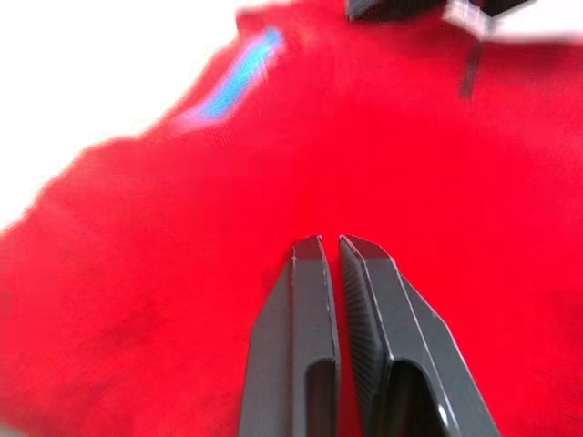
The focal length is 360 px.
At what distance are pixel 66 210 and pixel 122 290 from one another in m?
0.03

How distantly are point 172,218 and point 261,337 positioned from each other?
5.3 cm

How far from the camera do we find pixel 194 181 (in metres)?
0.11

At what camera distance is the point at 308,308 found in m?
0.06

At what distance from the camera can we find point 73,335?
0.08 m

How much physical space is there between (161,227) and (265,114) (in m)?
0.07

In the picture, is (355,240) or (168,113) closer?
(355,240)

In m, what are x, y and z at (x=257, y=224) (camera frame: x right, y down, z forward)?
(-0.010, 0.002, 0.104)

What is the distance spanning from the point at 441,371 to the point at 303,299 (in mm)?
25

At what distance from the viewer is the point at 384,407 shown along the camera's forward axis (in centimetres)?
6.0

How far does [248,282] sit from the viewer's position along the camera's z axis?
0.09m

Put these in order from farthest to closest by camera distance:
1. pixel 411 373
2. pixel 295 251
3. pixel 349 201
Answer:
1. pixel 349 201
2. pixel 295 251
3. pixel 411 373

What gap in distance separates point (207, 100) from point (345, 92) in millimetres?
60

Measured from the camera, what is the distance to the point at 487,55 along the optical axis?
5.92 inches

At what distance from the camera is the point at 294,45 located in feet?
0.55

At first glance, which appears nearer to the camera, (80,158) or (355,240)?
(355,240)

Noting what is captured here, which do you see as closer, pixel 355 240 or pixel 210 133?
pixel 355 240

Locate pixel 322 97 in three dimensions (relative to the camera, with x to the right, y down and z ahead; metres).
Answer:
(0.013, -0.050, 0.149)

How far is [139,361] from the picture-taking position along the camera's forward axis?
0.268 feet

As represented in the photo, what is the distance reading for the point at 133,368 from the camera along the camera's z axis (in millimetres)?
81

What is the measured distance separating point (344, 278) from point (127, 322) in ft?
0.18

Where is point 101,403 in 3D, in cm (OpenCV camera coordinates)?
(-4.1, 4.0, 7.7)

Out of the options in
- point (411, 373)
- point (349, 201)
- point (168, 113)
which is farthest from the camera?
point (168, 113)
